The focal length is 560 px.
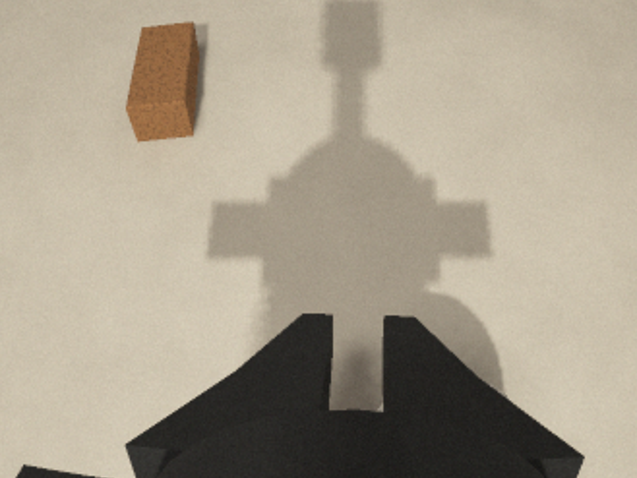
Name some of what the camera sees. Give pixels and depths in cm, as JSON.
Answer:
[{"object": "box", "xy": [163, 82], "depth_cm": 25.2}]

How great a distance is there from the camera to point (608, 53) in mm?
313

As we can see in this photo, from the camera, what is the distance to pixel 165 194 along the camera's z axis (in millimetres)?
250

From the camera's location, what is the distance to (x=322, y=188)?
0.828 ft

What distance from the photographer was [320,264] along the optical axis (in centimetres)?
23.3

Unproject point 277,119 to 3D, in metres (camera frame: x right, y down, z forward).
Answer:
(-0.021, -0.060, 0.274)

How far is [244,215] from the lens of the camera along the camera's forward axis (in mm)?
245

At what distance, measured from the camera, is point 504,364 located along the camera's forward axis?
0.692ft

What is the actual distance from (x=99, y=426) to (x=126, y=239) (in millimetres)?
83

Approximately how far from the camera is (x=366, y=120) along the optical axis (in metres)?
0.274

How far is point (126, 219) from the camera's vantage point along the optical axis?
24.4 centimetres

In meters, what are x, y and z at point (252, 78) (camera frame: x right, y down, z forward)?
(-0.036, -0.086, 0.289)
